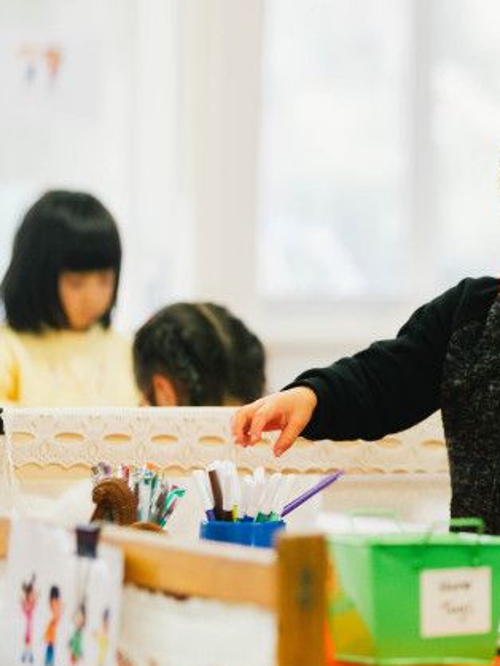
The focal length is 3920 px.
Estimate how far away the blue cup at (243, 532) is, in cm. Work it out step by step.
Edges: (199, 530), (285, 529)
True span ≈ 7.3 cm
Span in pixels = √((285 - 199)² + (530 - 529)²) = 86 px
Depth = focal length · true span / span in pixels = 3920 · 7.3 / 86 = 332.7 cm
